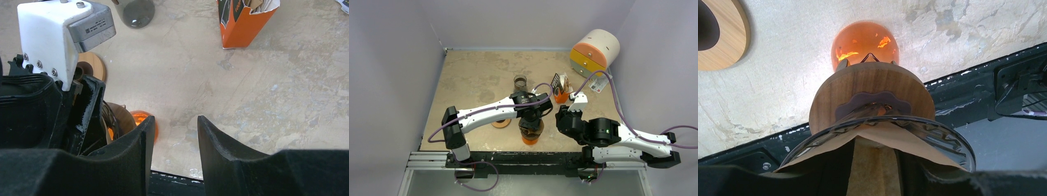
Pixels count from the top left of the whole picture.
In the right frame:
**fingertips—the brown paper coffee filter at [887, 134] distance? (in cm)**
approx 5.3cm

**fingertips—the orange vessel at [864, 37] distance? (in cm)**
approx 13.7cm

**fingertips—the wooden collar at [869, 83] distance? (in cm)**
approx 4.1cm

